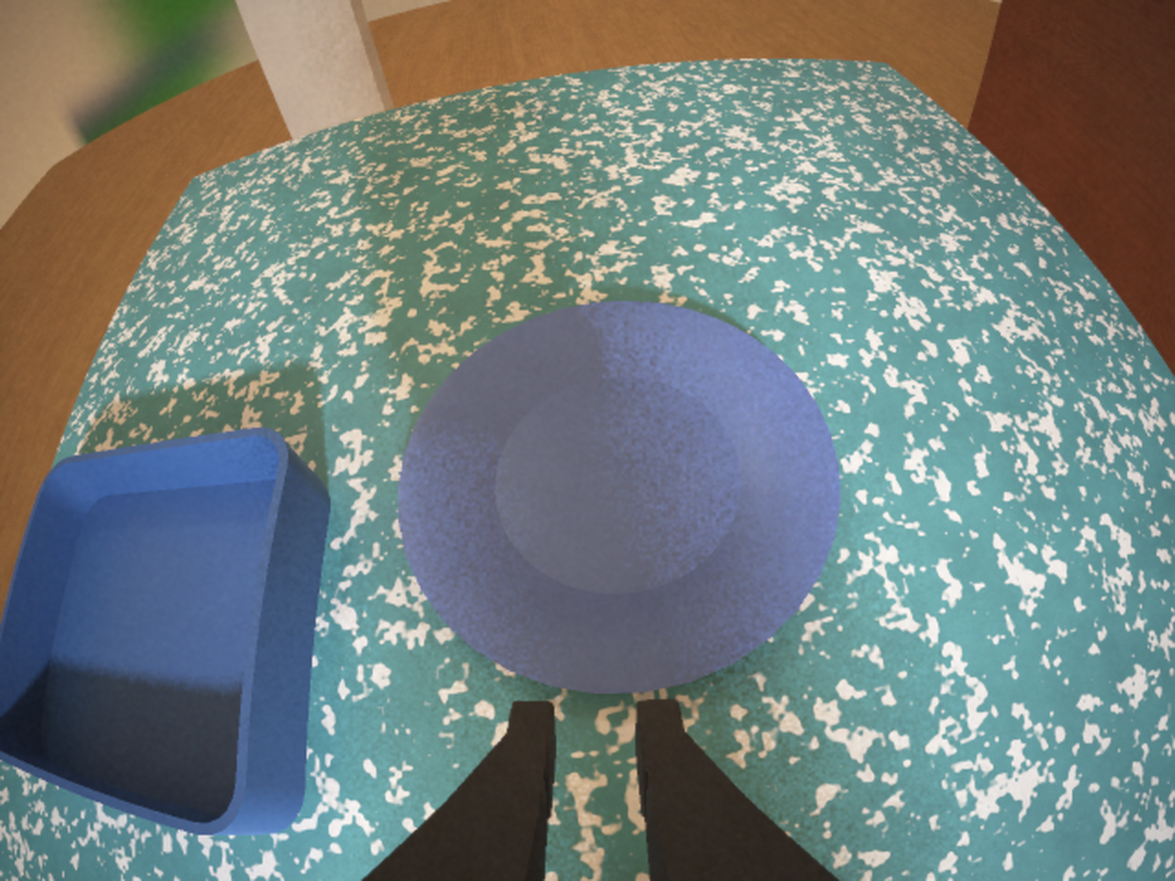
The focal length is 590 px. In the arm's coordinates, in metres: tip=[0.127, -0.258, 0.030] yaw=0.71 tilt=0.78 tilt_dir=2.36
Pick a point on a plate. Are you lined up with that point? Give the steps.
Plate: pixel (619, 496)
Spot straight below the gripper: (614, 743)
Gap right in the image ≈ 0.005 m
Gap up in the image ≈ 0.093 m
Image right, in the arm's axes = (cos(yaw), sin(yaw)) = (cos(0.71), sin(0.71)) = (0.758, 0.652)
Image up, in the arm's axes = (-sin(yaw), cos(yaw)) = (-0.652, 0.758)
Move = gap right · image right + gap up · image up = 0.005 · (0.758, 0.652) + 0.093 · (-0.652, 0.758) = (-0.057, 0.074) m
New position = tip + move = (0.127, -0.258) + (-0.057, 0.074) = (0.070, -0.184) m
Distance to move = √((-0.057)² + 0.074²) = 0.093 m
Lined up (within 0.02 m)? 0.093 ≥ 0.02, so no
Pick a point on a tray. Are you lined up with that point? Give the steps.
Tray: pixel (169, 630)
Spot straight below the gripper: (614, 743)
Gap right in the image ≈ -0.200 m
Gap up in the image ≈ 0.031 m
Image right, in the arm's axes = (cos(yaw), sin(yaw)) = (cos(0.71), sin(0.71)) = (0.758, 0.652)
Image up, in the arm's axes = (-sin(yaw), cos(yaw)) = (-0.652, 0.758)
Move = gap right · image right + gap up · image up = -0.200 · (0.758, 0.652) + 0.031 · (-0.652, 0.758) = (-0.172, -0.107) m
New position = tip + move = (0.127, -0.258) + (-0.172, -0.107) = (-0.045, -0.365) m
Distance to move = √((-0.172)² + (-0.107)²) = 0.203 m
Lined up (within 0.02 m)? 0.203 ≥ 0.02, so no
